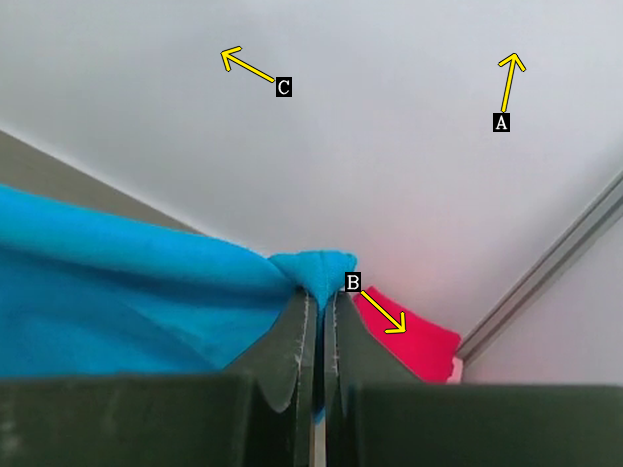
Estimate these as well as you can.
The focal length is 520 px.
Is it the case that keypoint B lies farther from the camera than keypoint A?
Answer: yep
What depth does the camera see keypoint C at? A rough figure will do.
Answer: 749 mm
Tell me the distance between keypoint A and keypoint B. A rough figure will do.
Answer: 440 mm
